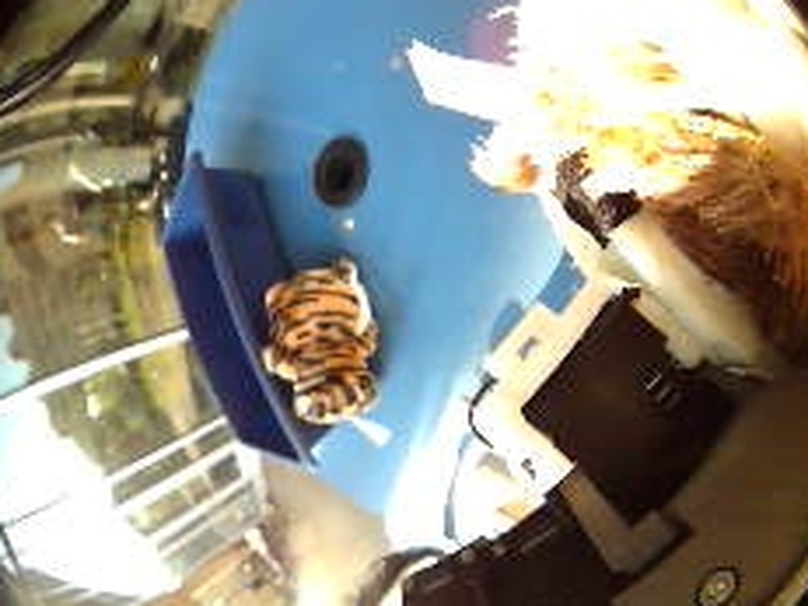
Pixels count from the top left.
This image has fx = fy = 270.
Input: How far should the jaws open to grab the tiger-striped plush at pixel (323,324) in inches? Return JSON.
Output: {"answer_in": 4.0}
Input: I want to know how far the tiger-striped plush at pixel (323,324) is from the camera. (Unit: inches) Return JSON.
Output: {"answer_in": 9.1}
